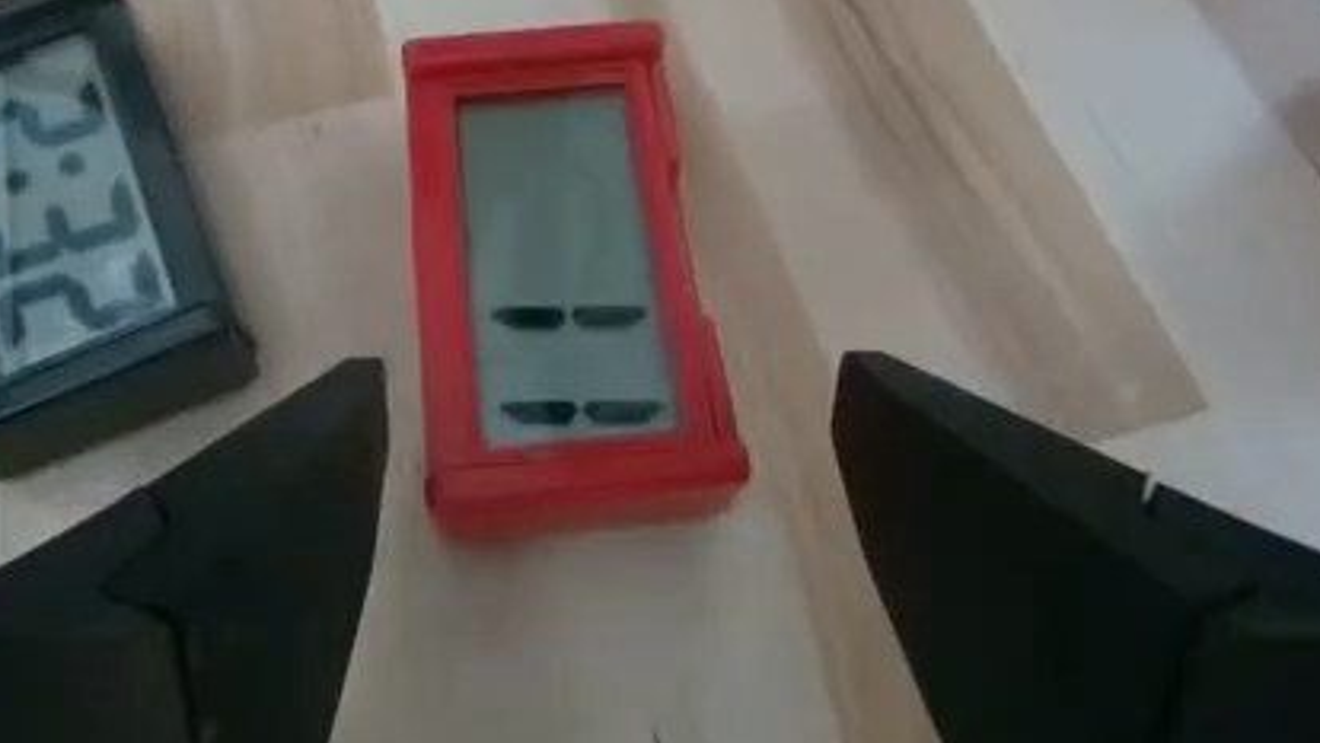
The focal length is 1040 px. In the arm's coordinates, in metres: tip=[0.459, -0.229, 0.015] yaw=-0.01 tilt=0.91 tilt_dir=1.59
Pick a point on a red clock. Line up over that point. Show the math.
Red clock: pixel (565, 310)
Going straight down, the gripper lands at: (623, 424)
Error right in the image ≈ -0.006 m
Error up in the image ≈ 0.014 m
Image right, in the arm's axes = (cos(yaw), sin(yaw)) = (cos(-0.01), sin(-0.01)) = (1.000, -0.010)
Image up, in the arm's axes = (-sin(yaw), cos(yaw)) = (0.010, 1.000)
Move = error right × image right + error up × image up = -0.006 × (1.000, -0.010) + 0.014 × (0.010, 1.000) = (-0.006, 0.014) m
Target = tip + move = (0.459, -0.229) + (-0.006, 0.014) = (0.453, -0.215) m
Distance to move = √((-0.006)² + 0.014²) = 0.015 m
Lined up already (within 0.02 m)? 0.015 < 0.02, so yes
